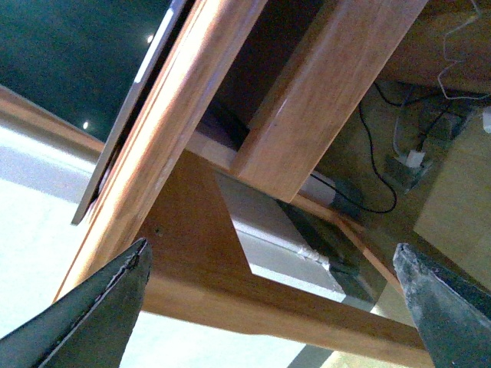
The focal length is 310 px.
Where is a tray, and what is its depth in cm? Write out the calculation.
Position in the image: (330, 92)
Endpoints: (289, 60), (356, 105)
Span in pixels = sqrt((356 - 289)^2 + (105 - 60)^2) = 81 px
Actual span ≈ 4.8 cm
Distance from the camera = focal length * actual span / span in pixels = 310 * 4.8 / 81 = 18.4 cm
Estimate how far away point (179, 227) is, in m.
0.304
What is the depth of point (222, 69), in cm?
15.9
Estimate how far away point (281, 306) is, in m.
0.288
